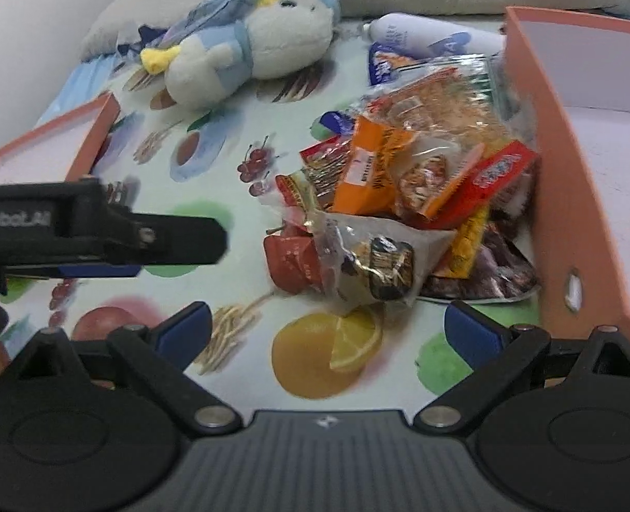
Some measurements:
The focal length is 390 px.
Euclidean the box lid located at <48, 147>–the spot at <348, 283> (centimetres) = 57.9
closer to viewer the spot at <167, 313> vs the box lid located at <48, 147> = spot at <167, 313>
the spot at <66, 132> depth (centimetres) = 52.8
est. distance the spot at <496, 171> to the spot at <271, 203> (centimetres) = 19.7
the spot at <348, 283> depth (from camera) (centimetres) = 24.5
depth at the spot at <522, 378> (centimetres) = 7.0
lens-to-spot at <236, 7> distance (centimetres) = 39.8
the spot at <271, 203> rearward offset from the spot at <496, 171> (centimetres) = 8.5
